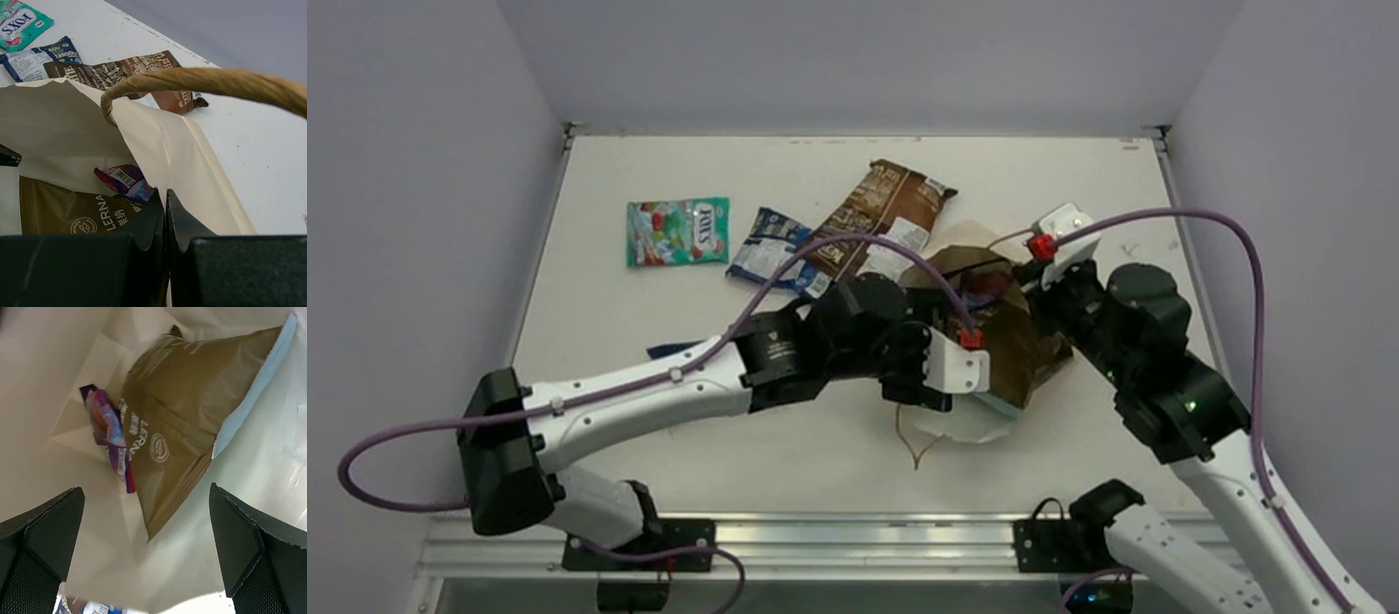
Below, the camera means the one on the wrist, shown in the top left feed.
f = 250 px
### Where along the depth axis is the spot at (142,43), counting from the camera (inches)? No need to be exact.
24 inches

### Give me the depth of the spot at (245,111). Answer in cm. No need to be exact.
58 centimetres

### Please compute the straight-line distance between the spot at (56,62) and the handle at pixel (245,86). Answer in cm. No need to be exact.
46 centimetres

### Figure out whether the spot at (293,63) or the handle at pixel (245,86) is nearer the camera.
the handle at pixel (245,86)

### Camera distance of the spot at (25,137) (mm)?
225 millimetres

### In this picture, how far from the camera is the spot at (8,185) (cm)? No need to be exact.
26 centimetres

